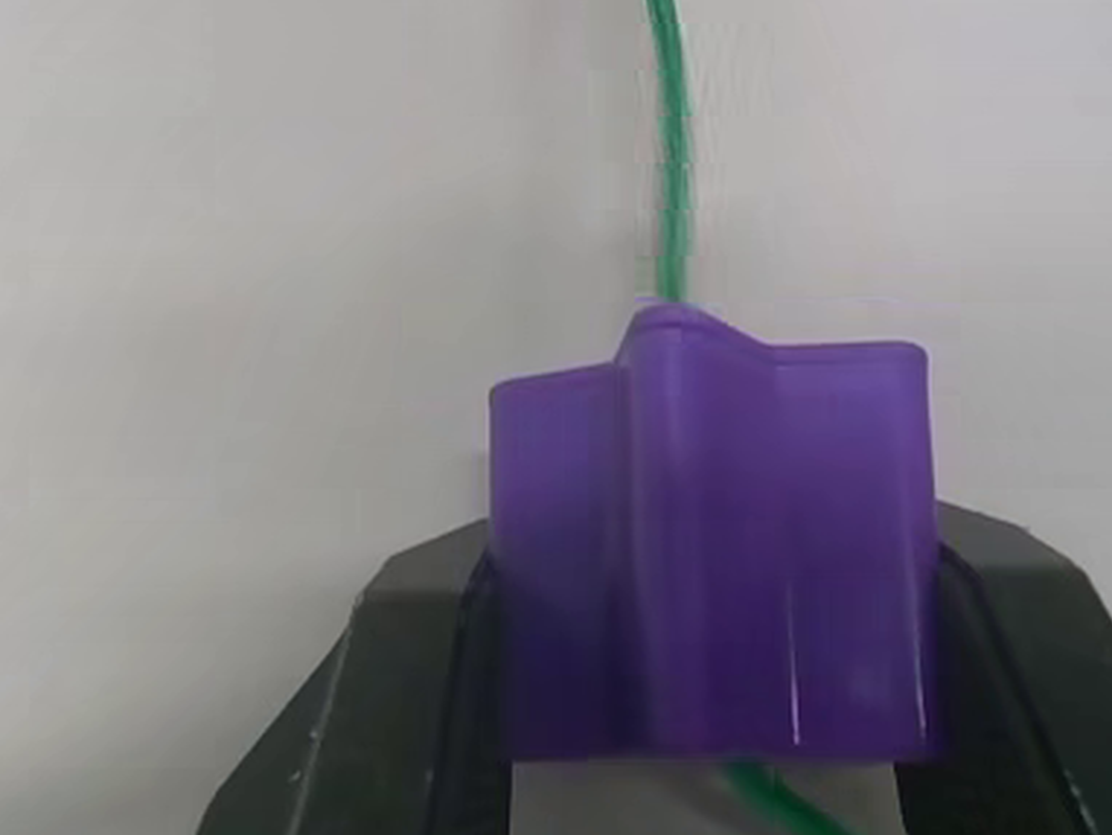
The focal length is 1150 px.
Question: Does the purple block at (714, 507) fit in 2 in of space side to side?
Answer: yep

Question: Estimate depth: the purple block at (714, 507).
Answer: about 7.7 cm

